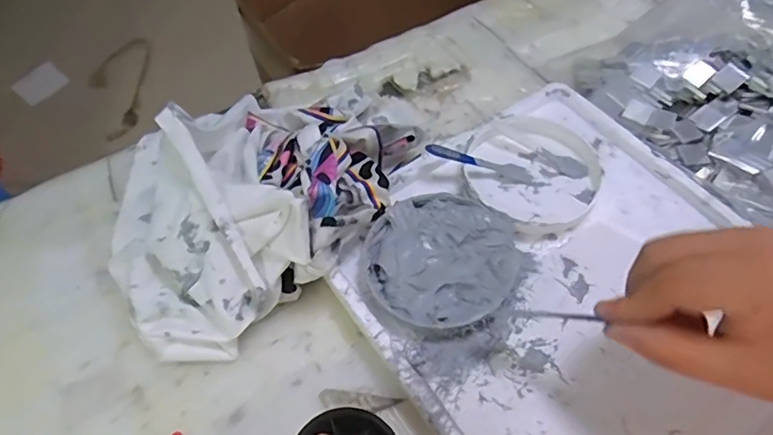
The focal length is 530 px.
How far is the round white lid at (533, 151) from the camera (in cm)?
40.0
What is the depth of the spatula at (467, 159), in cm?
39.8
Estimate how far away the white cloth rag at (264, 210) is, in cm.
37.8
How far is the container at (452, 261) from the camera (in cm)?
35.6
